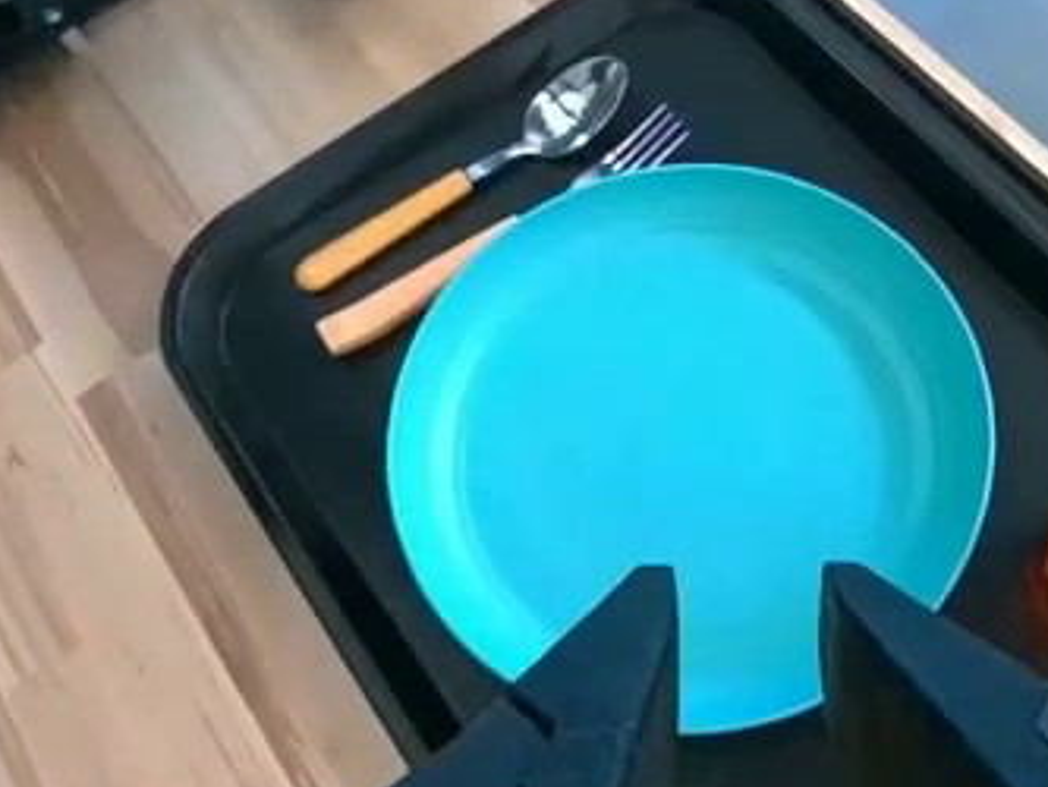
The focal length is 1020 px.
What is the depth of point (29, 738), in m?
0.44
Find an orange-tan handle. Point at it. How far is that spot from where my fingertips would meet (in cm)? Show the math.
Where the fingertips would meet: pixel (758, 606), depth: about 10.9 cm
Orange-tan handle: pixel (366, 240), depth: about 51.2 cm
Forward = object depth - fingertip depth = 51.2 - 10.9 = 40.3 cm
Right of the fingertips: about -15.7 cm
Down from the fingertips: about -11.5 cm
Straight-line distance = sqrt(forward^2 + right^2 + down^2) = sqrt(40.3^2 + (-15.7)^2 + (-11.5)^2) = 44.8 cm
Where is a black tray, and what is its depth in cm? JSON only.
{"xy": [791, 99], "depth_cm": 53.0}
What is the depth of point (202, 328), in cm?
49.8
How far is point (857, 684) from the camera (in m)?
0.09
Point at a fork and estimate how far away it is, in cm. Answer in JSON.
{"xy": [366, 319], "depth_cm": 49.2}
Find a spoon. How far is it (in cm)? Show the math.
Location: (574, 102)
Edge pixels: (324, 289), (624, 71)
Size in the image = sqrt((624 - 324)^2 + (289 - 71)^2) = 371 px
Actual size: about 19.0 cm
Depth = focal length * actual size / size in the image = 1020 * 19.0 / 371 = 52.2 cm
